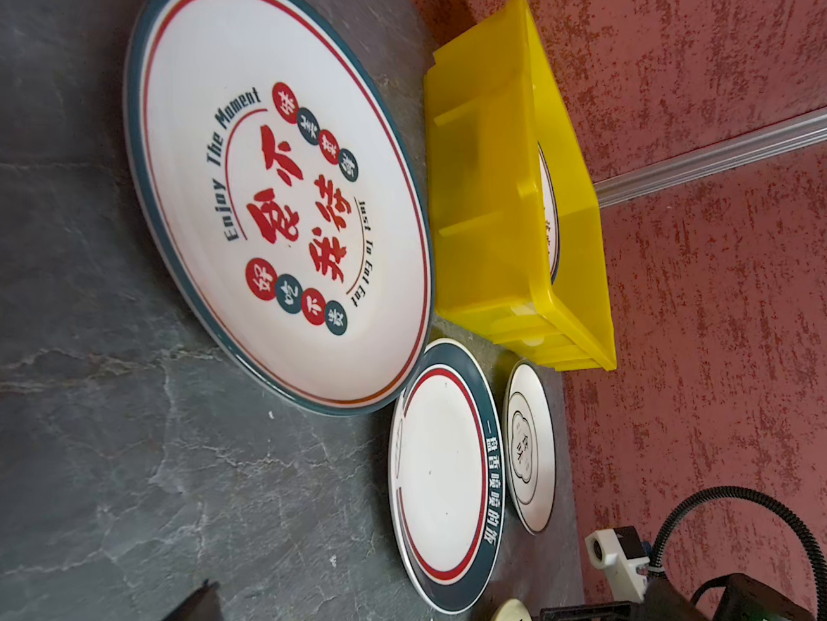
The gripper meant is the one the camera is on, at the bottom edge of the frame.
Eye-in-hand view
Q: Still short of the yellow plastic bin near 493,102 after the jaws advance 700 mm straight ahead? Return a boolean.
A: False
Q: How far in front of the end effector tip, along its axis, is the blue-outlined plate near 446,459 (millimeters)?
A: 205
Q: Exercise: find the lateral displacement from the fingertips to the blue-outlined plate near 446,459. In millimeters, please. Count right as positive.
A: 15
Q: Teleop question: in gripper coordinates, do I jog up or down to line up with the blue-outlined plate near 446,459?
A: down
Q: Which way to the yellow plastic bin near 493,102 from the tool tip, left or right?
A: right
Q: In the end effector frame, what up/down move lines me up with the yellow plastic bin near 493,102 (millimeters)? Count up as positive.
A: 108
